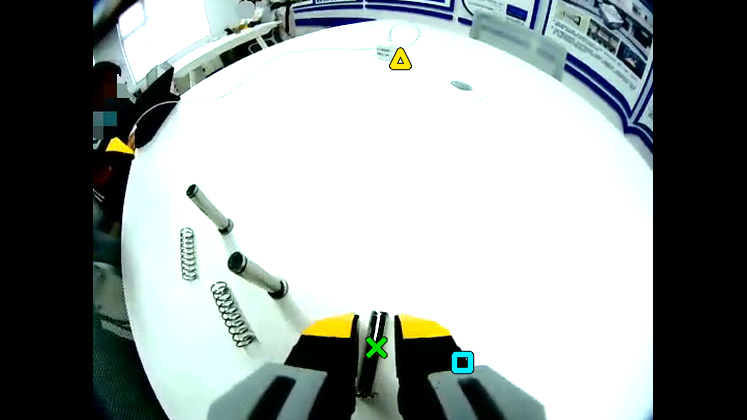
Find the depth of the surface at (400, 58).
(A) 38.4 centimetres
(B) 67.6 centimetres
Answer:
A
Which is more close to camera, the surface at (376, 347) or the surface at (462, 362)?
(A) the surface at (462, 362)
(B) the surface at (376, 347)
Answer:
A
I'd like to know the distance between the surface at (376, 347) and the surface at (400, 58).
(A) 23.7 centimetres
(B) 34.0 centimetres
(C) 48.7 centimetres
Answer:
C
